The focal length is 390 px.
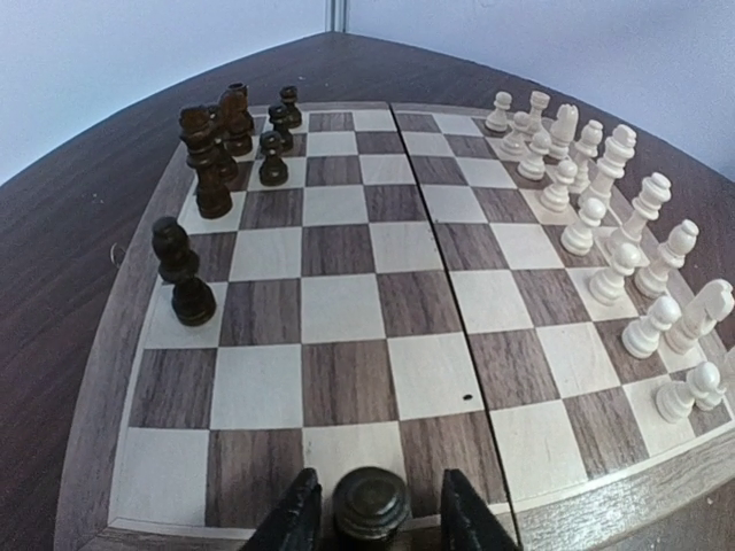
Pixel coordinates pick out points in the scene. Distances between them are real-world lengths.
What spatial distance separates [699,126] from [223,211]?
22.79 inches

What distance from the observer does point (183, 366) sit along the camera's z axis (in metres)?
0.120

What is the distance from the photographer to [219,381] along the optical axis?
11.8 cm

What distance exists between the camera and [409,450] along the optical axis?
10.8 centimetres

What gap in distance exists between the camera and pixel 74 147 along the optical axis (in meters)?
0.268

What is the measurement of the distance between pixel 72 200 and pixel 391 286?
0.245 metres

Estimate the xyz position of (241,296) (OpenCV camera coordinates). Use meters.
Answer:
(-0.052, 0.004, 0.142)

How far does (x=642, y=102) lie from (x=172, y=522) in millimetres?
609

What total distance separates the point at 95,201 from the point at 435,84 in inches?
13.51

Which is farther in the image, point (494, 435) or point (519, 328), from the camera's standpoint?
point (519, 328)

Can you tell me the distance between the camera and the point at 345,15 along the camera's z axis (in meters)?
0.557

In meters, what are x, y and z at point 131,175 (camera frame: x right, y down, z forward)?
(-0.181, -0.082, 0.237)

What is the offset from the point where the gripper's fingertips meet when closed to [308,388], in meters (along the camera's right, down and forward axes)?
(-0.023, -0.020, 0.026)

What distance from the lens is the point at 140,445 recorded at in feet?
0.327

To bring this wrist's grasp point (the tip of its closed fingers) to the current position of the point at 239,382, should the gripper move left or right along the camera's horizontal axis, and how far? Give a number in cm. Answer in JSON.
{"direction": "left", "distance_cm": 4.6}

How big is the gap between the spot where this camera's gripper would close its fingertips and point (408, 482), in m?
0.012

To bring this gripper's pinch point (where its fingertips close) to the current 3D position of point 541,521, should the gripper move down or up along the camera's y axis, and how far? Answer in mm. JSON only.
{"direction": "down", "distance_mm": 17}

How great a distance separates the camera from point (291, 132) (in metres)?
0.228

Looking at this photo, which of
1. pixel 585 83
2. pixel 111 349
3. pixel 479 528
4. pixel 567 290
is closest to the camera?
pixel 479 528

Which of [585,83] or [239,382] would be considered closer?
[239,382]

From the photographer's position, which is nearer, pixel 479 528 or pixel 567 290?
pixel 479 528

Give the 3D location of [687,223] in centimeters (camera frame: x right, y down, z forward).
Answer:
(13.5, -2.8, 13.0)

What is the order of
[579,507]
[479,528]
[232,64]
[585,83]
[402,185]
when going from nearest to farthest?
[479,528]
[579,507]
[402,185]
[232,64]
[585,83]

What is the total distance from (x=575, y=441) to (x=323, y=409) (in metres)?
0.084

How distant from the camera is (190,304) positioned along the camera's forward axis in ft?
0.415

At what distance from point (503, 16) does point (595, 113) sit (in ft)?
0.656

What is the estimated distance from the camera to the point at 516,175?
0.213 meters
